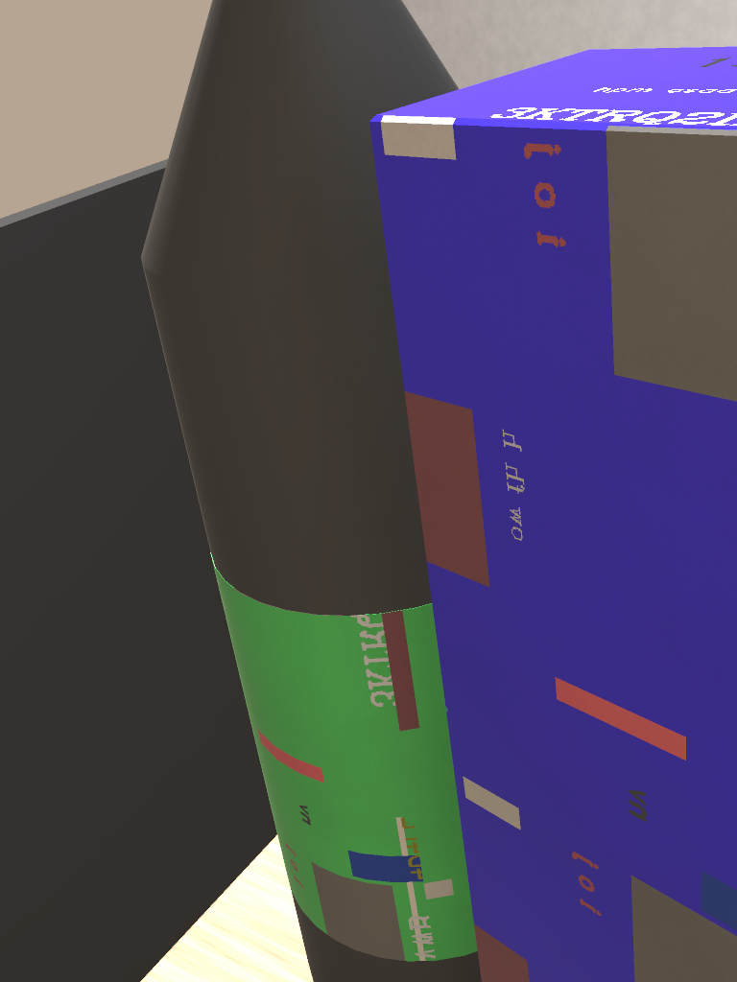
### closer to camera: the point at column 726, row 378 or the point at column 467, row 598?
the point at column 726, row 378

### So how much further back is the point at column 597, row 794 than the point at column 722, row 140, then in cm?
7 centimeters

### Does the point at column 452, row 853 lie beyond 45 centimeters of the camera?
no

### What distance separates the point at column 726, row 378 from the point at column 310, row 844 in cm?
20 centimeters

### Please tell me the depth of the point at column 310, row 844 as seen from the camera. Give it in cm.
30 centimeters

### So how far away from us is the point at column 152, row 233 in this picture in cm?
24 centimeters

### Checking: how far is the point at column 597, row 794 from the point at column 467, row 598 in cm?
4 centimeters

